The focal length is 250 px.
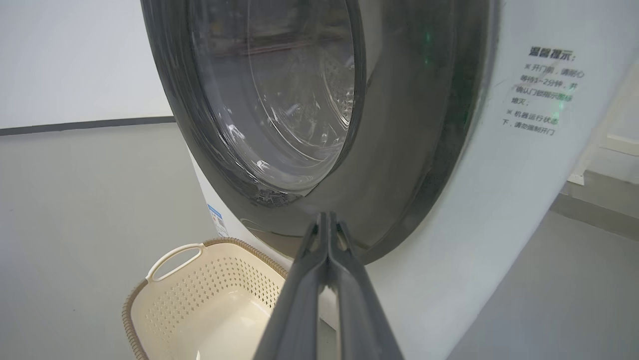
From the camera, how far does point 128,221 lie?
732 mm

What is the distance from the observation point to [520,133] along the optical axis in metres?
0.145

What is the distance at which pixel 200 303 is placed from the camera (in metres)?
0.507

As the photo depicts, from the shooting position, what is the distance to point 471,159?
168 millimetres

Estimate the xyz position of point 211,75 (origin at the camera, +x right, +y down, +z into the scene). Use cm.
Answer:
(-16.9, -16.1, 37.5)

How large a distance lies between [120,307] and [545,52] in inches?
29.66

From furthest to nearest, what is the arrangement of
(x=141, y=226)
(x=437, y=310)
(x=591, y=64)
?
(x=141, y=226) > (x=437, y=310) > (x=591, y=64)

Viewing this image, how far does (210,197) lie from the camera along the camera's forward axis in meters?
0.514

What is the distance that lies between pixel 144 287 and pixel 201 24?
437 mm

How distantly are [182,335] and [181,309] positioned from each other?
47mm

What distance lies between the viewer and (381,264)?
269 mm

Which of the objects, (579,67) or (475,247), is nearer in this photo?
(579,67)

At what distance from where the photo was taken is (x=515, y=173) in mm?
155

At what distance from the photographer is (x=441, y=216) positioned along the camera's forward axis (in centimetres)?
20.0

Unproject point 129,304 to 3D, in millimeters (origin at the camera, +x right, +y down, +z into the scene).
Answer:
(-318, 208, 393)

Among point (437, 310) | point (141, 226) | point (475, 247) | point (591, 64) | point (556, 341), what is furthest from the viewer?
point (141, 226)

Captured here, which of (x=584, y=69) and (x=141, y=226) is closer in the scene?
(x=584, y=69)

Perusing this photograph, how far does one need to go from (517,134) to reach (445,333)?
0.217 m

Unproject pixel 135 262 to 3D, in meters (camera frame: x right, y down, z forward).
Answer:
(-0.467, 0.210, 0.601)

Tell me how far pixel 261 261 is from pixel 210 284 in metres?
0.161

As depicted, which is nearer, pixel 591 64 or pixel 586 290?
pixel 591 64

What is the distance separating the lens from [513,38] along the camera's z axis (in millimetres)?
129

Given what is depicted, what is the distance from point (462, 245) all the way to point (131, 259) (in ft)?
2.449
